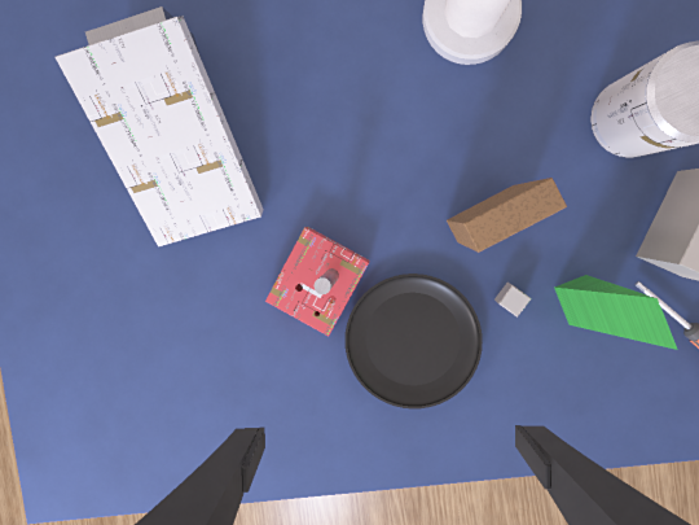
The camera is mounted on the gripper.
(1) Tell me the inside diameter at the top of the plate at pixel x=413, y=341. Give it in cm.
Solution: Roughly 12.9 cm.
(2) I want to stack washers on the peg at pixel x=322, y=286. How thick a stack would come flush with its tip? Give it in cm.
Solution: Roughly 6.5 cm.
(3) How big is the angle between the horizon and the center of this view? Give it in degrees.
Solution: Roughly 82°.
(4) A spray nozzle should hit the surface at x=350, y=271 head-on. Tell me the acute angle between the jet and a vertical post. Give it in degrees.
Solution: Roughly 0°.
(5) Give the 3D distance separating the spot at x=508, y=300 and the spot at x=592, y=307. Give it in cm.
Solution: Roughly 7.2 cm.
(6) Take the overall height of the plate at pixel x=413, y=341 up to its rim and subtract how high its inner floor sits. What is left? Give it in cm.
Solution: Roughly 1.0 cm.
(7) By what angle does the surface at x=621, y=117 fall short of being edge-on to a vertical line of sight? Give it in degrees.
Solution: Roughly 0°.
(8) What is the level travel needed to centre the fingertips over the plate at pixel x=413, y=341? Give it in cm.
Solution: Roughly 7.0 cm.
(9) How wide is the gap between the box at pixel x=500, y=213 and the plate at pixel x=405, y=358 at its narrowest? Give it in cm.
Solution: Roughly 3.9 cm.
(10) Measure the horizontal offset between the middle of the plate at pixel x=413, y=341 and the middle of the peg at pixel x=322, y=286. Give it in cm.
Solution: Roughly 10.3 cm.
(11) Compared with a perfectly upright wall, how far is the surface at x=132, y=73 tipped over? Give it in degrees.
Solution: Roughly 66°.
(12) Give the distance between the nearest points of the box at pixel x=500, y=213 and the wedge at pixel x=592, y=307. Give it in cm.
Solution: Roughly 8.3 cm.
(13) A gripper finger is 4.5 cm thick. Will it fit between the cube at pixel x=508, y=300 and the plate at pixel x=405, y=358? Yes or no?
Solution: No.
